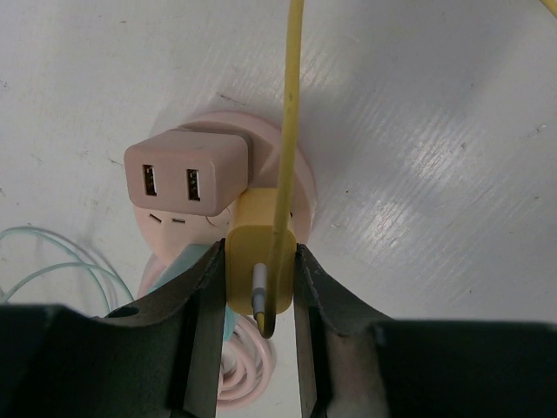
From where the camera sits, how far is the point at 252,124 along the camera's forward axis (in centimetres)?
17.7

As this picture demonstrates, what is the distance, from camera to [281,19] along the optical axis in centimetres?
16.4

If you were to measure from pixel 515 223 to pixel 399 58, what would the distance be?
4.24 inches

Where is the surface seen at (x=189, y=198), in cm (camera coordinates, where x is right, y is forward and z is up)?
(-3.5, 13.7, 0.5)

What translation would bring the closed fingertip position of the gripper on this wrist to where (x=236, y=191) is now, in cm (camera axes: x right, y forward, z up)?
(-1.2, 0.3, 2.7)

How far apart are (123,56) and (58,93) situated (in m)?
0.050

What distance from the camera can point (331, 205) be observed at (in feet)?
0.646

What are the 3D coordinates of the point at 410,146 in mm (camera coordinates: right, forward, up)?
(69, 176, 33)

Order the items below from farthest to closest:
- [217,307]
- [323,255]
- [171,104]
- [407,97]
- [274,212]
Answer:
1. [323,255]
2. [171,104]
3. [407,97]
4. [274,212]
5. [217,307]

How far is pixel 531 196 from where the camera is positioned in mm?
175

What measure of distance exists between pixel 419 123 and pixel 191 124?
0.118 meters

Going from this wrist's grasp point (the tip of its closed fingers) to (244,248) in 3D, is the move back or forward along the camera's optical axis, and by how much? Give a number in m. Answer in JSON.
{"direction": "back", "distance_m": 0.021}

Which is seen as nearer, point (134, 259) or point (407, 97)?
point (407, 97)

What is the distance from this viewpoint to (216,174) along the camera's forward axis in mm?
132

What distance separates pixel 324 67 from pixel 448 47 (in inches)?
2.27

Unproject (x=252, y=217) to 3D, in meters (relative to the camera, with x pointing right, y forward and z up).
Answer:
(-0.010, 0.134, -0.002)

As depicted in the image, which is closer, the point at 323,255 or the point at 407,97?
the point at 407,97

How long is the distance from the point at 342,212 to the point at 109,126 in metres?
0.148

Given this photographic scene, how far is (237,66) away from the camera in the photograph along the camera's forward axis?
0.578 ft

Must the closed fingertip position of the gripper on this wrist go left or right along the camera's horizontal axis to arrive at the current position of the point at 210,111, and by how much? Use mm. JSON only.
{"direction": "left", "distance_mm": 31}

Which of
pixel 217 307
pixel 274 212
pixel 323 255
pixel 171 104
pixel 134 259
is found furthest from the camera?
pixel 134 259

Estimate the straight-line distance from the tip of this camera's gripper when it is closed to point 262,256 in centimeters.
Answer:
2.1

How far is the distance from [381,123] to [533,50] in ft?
0.232

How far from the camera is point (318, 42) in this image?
0.542ft

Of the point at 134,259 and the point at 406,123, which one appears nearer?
the point at 406,123

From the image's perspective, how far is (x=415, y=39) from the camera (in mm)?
158

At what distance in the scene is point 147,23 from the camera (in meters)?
0.175
